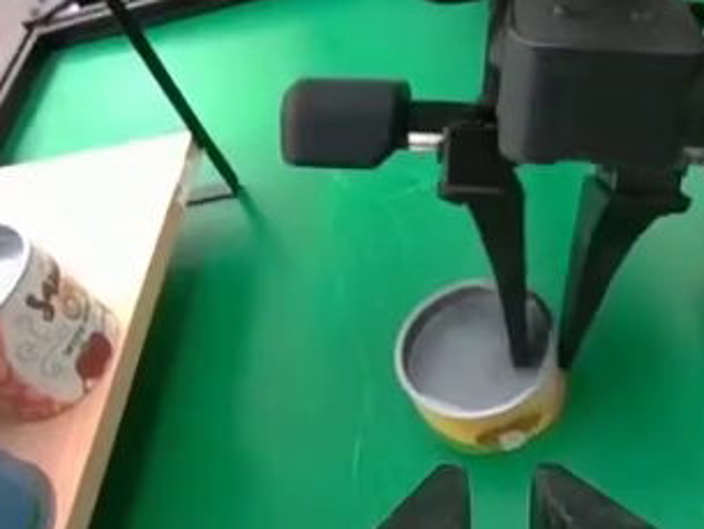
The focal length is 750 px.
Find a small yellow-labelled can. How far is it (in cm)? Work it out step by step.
Pixel: (488, 403)
Edge pixels: (461, 283), (495, 450)
Apparent size = sqrt((495 - 461)**2 + (450 - 283)**2) = 170 px
Physical size ~ 6.9 cm
Depth = focal length * physical size / apparent size = 750 * 6.9 / 170 = 30.4 cm
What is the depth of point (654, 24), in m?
0.197
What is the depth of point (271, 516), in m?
0.308
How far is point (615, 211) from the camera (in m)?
0.256
